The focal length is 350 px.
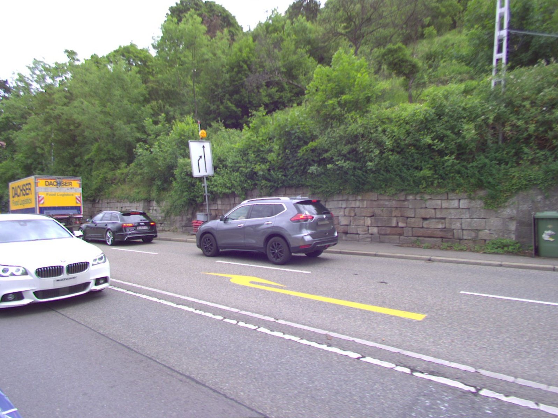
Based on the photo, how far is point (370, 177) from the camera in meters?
11.7

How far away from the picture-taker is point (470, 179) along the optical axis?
32.9ft

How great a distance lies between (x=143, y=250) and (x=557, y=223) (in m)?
12.1

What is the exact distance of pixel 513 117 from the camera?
32.0 ft

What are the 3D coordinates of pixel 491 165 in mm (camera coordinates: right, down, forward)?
(5714, -1139, 9749)

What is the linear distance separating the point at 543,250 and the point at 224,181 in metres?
11.5

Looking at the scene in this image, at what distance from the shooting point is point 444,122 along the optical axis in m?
10.5

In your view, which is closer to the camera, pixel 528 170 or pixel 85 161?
pixel 528 170

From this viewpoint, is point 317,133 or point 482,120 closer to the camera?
point 482,120

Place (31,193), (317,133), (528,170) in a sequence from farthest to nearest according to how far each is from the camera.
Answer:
(31,193) > (317,133) > (528,170)

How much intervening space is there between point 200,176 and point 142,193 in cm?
706

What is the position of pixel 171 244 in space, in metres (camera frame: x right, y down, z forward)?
(-4.60, 1.48, 14.59)

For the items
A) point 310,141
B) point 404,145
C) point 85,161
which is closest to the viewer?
point 404,145

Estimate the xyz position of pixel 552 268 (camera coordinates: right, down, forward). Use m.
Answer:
(5.72, 1.20, 7.68)

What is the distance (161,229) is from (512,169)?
1632 centimetres

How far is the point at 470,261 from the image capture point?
8.52 metres

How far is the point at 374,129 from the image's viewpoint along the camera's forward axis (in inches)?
472

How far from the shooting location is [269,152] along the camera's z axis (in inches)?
570

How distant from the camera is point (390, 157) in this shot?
11.5m

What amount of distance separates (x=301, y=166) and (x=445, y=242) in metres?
5.76

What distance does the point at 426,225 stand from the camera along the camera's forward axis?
10.8m

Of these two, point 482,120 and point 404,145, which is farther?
point 404,145

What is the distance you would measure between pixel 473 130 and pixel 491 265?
11.6ft
